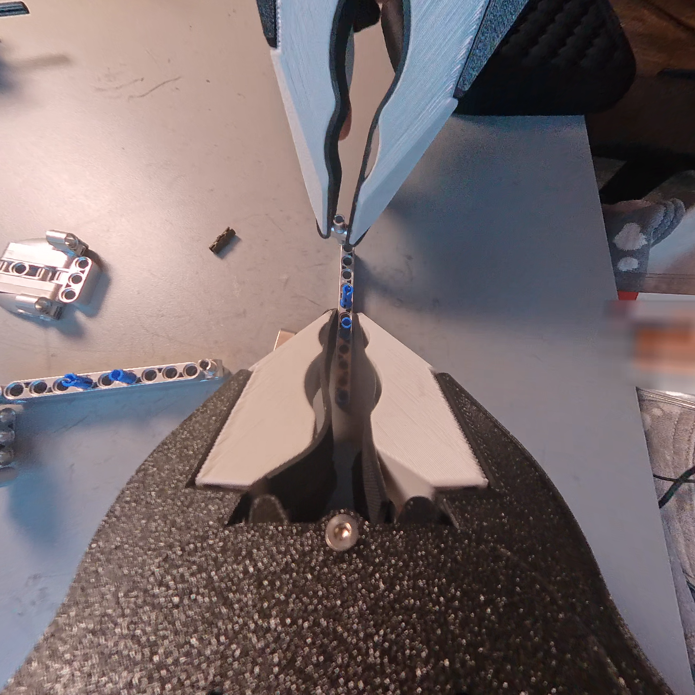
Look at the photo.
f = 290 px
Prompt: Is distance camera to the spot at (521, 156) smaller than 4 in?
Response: no

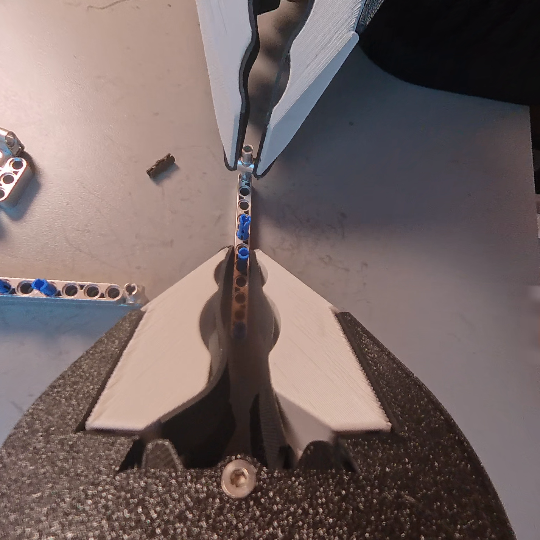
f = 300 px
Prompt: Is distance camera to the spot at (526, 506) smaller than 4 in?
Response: no

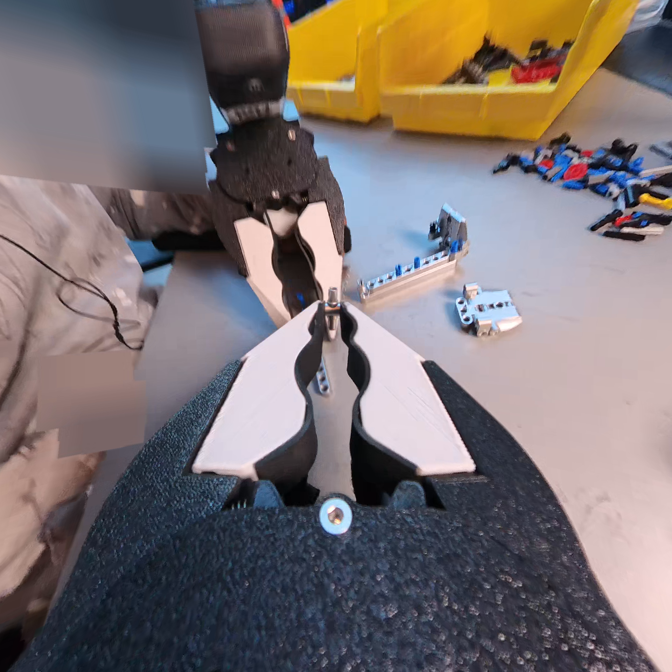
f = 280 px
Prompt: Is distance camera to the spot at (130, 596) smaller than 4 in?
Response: yes

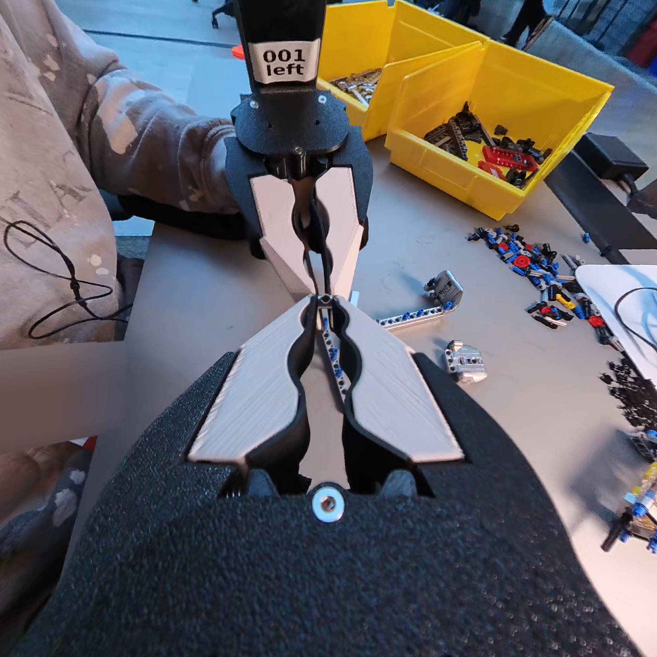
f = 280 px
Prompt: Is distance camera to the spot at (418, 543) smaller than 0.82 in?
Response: no

